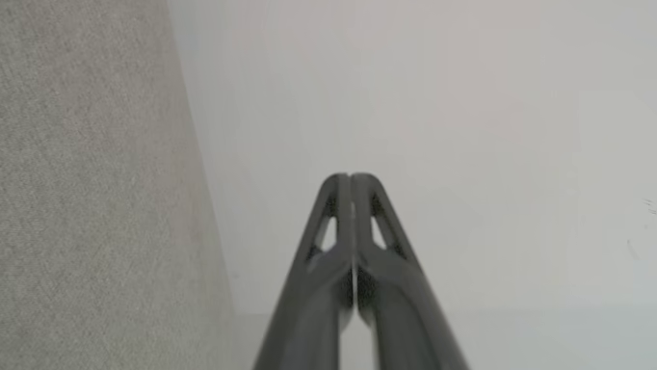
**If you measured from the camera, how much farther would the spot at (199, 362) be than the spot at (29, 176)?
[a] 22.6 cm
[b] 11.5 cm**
a

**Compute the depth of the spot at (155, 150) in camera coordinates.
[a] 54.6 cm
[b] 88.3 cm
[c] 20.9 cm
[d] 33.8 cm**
d

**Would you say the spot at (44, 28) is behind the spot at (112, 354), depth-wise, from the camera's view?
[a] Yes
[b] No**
b

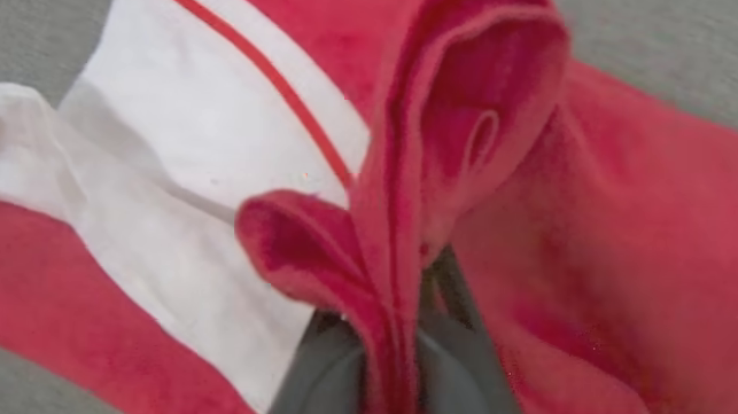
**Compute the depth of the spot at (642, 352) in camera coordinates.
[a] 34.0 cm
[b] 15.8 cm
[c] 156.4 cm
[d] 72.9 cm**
b

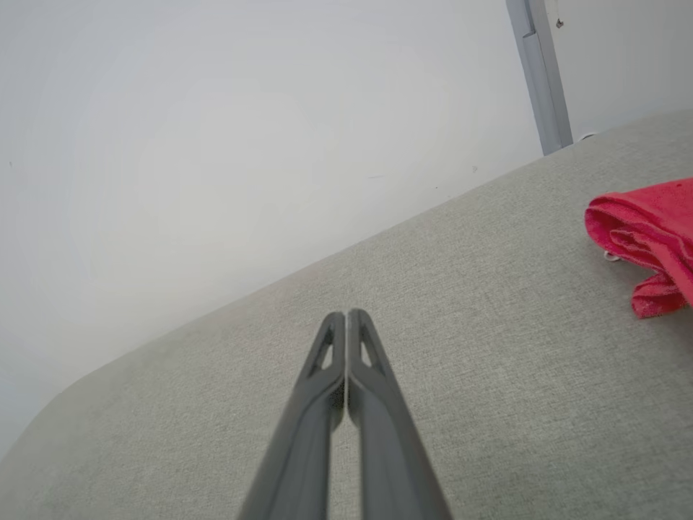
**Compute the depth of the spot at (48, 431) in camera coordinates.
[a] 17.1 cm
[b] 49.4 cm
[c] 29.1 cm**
b

